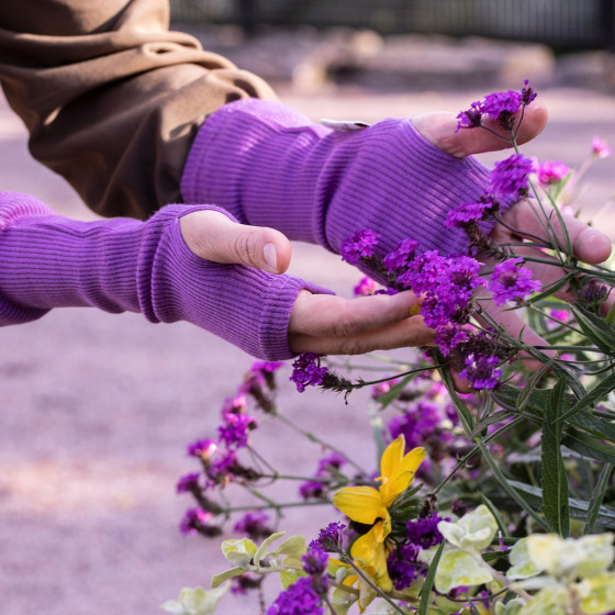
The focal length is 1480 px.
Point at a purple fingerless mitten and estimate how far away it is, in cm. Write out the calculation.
Position in the image: (331, 178)
Edges: (190, 154), (476, 198)
Size in the image = √((476 − 190)² + (198 − 154)²) = 289 px
Physical size ≈ 19.3 cm
Distance = focal length × physical size ÷ size in the image = 1480 × 19.3 ÷ 289 = 98.8 cm
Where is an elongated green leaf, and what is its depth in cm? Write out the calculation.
Position in the image: (555, 465)
Edges: (558, 380), (560, 535)
Size in the image = √((560 − 558)² + (535 − 380)²) = 155 px
Physical size ≈ 7.8 cm
Distance = focal length × physical size ÷ size in the image = 1480 × 7.8 ÷ 155 = 74.5 cm
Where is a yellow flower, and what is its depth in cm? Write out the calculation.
Position in the image: (379, 507)
Edges: (362, 568), (399, 436)
Size in the image = √((399 − 362)² + (568 − 436)²) = 137 px
Physical size ≈ 7.2 cm
Distance = focal length × physical size ÷ size in the image = 1480 × 7.2 ÷ 137 = 77.8 cm
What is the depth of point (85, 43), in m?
1.108
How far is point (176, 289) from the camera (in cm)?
88.1
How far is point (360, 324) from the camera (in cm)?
79.9
